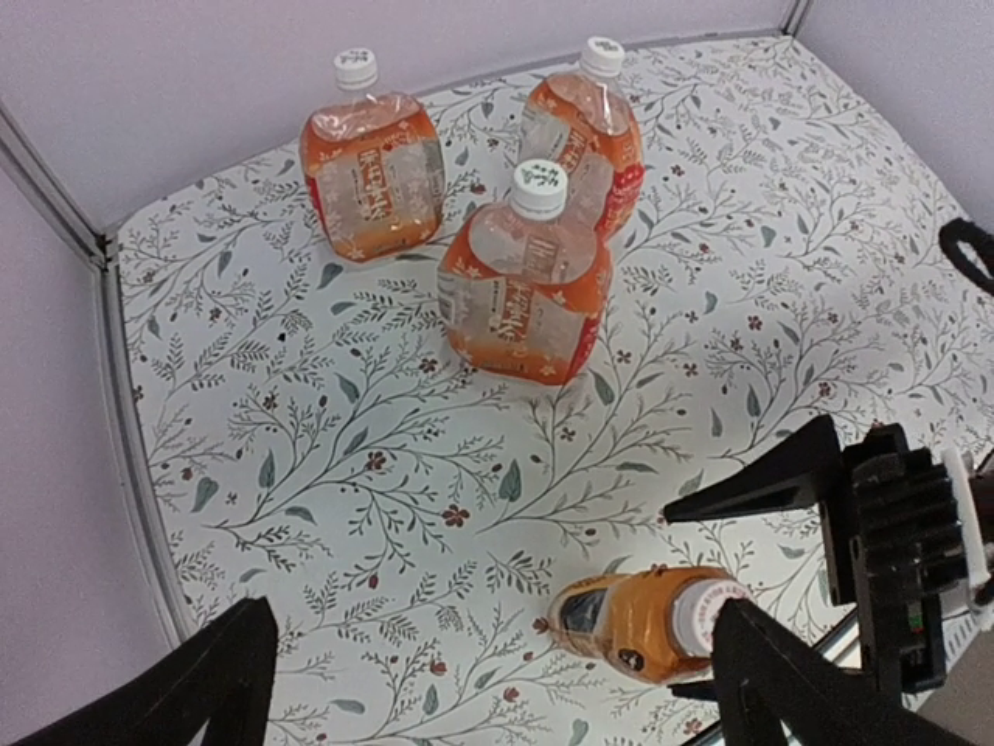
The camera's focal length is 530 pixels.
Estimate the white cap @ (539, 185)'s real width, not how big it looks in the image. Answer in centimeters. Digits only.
2.9
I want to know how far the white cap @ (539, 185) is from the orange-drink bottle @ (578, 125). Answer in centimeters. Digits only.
14.3
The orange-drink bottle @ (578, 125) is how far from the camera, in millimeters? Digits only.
381
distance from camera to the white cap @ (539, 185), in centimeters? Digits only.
27.8
